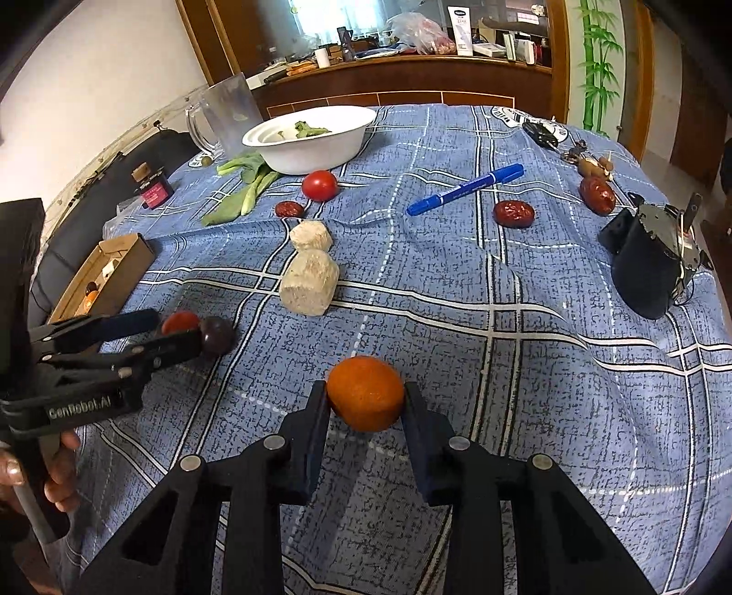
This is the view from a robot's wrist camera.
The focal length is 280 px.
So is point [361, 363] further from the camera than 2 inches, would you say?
yes
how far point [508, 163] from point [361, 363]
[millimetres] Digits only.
257
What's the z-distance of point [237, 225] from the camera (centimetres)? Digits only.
22.7
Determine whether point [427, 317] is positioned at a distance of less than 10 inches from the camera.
yes
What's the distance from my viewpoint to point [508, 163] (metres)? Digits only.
0.226
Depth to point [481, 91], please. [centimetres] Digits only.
51.8
